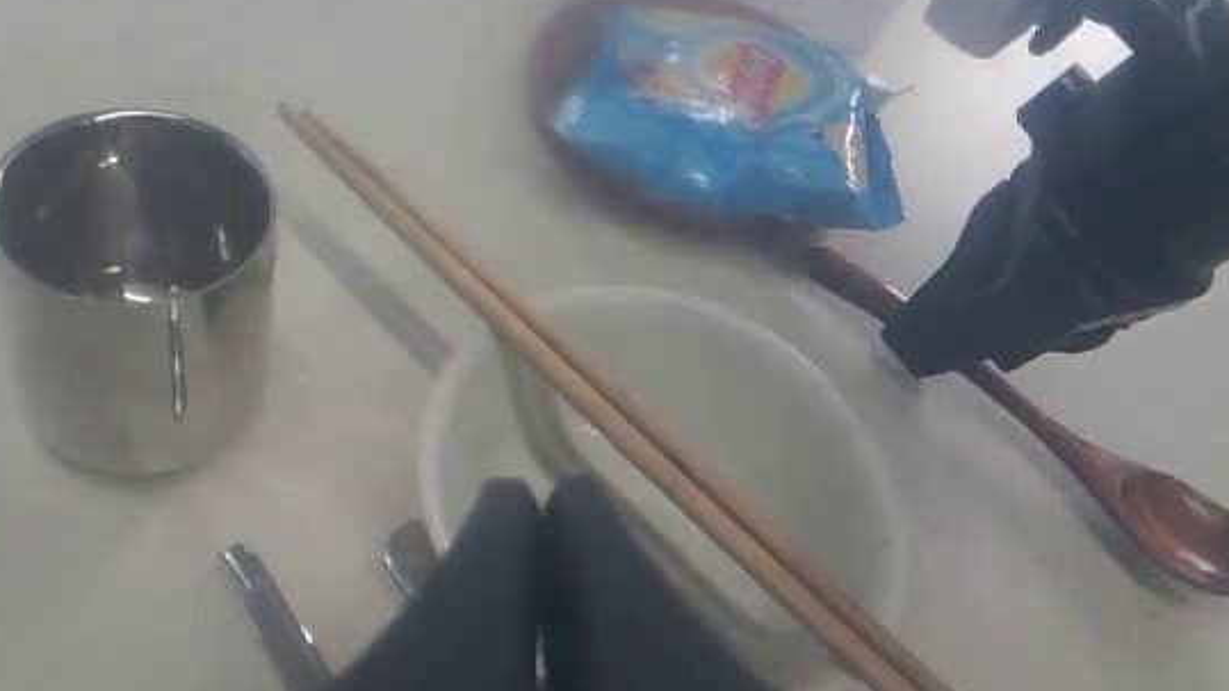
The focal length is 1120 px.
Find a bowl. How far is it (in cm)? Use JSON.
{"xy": [714, 372], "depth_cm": 36.6}
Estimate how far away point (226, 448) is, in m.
0.352
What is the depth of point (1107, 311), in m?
0.319
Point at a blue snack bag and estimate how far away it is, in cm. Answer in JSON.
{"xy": [733, 117], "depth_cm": 42.6}
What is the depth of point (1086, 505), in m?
0.410
